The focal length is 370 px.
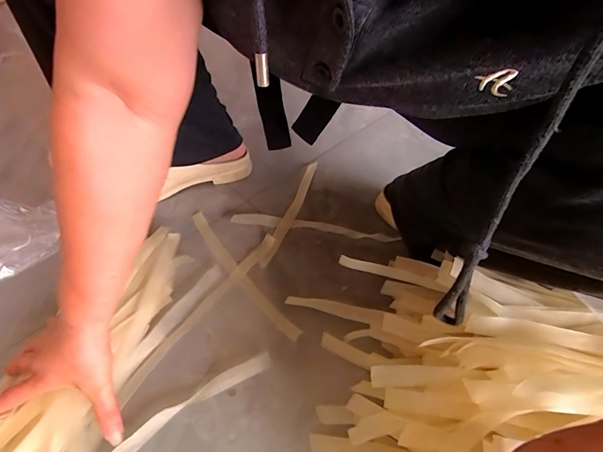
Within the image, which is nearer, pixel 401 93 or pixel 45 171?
pixel 401 93

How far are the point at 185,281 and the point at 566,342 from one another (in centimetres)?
42.2

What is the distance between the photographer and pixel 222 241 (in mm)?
550

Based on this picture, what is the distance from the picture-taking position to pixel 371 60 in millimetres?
217

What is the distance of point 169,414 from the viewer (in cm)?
39.3

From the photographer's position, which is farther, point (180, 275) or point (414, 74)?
point (180, 275)

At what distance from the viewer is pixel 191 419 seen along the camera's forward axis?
0.393 meters

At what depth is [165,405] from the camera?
39.7cm

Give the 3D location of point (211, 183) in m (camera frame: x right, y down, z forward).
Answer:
(-0.156, -0.073, 0.621)

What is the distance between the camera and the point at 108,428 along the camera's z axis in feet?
1.166

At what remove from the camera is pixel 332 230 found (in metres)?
0.573

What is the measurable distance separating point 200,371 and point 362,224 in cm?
31.7

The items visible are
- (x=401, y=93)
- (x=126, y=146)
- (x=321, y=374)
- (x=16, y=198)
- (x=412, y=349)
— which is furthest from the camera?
(x=16, y=198)

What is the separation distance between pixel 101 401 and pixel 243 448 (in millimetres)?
152

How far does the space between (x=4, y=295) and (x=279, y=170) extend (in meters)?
0.451

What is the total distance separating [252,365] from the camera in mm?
425

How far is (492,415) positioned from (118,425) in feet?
1.137

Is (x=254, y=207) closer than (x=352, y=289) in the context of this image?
No

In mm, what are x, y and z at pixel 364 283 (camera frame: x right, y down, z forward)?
(86, 80, 516)

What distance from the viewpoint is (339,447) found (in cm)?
36.2

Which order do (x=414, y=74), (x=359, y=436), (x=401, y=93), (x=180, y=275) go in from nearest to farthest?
(x=414, y=74) < (x=401, y=93) < (x=359, y=436) < (x=180, y=275)

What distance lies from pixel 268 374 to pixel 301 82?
1.075 feet

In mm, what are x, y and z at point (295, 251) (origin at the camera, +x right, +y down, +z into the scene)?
(-10, 38, 542)
